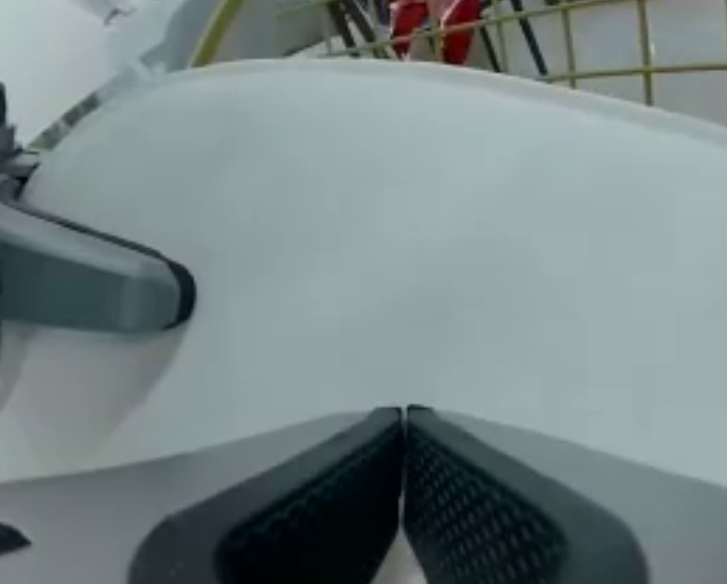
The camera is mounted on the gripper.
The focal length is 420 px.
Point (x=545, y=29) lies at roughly 65 inches from the camera.
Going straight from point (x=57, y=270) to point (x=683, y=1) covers 85 inches.
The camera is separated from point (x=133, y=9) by 39 inches.
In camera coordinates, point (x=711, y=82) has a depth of 36 inches.
